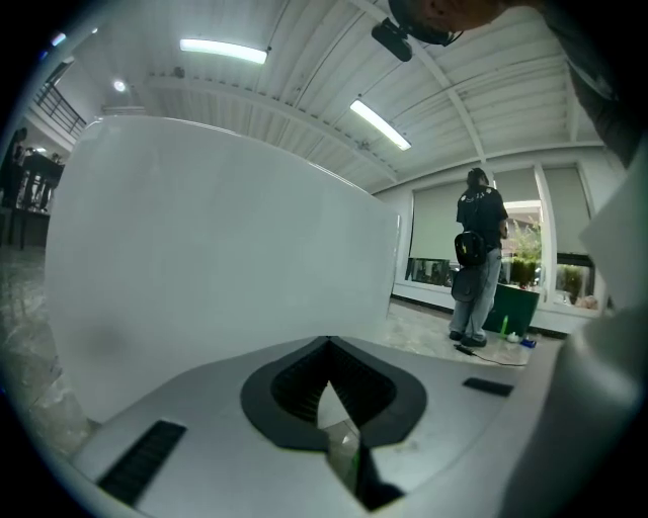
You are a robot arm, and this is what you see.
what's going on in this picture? a fisheye view from a gripper shows a big smooth white panel close up, with a person standing near some windows in a bright room and part of another person leaning in at the top right.
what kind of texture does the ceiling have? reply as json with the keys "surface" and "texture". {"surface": "ceiling", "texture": "ridged, with long parallel lines"}
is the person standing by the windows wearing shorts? no, they're wearing long pants.
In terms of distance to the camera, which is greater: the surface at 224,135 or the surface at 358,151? The surface at 358,151.
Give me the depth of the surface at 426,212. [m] 2.91 m.
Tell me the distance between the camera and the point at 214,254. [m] 0.17 m.
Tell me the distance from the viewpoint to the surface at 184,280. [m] 0.15 m.
